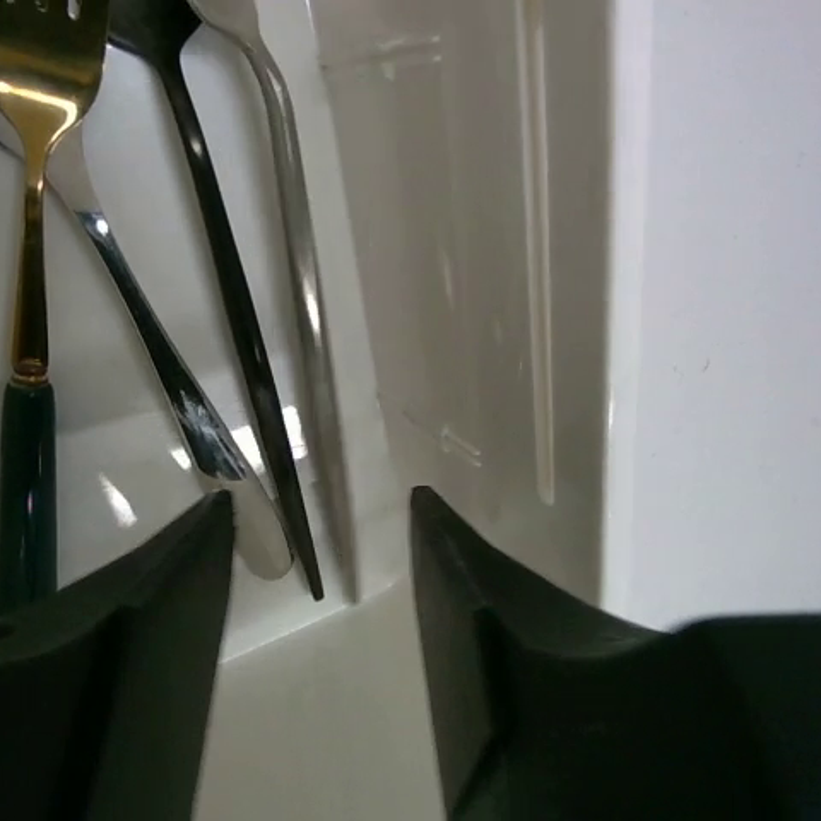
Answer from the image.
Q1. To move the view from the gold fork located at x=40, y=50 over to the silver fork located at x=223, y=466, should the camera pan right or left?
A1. Right

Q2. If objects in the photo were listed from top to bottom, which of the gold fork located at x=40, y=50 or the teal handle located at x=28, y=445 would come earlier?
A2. The gold fork

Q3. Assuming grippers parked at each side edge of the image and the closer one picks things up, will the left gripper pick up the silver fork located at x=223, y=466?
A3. Yes

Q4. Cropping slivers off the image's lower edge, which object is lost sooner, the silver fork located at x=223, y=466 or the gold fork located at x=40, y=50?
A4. The silver fork

